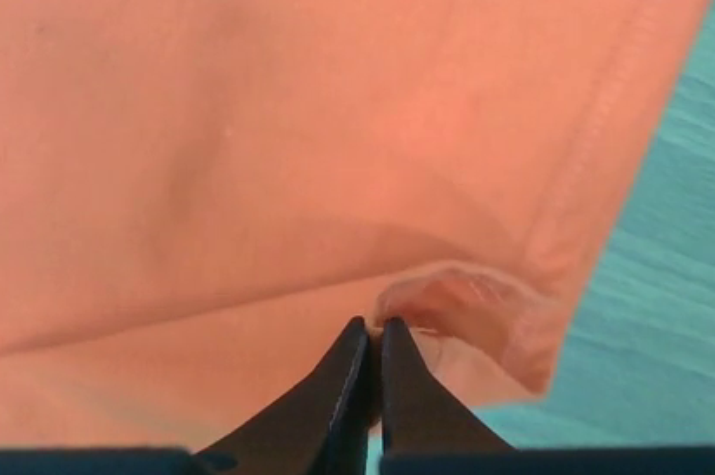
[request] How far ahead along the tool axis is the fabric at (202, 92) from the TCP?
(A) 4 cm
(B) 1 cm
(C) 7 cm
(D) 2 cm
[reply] C
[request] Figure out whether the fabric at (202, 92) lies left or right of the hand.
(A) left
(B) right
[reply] A
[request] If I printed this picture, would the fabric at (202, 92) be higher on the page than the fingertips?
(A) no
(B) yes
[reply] B
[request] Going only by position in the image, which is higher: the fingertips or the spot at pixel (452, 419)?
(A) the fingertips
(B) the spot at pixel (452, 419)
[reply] A
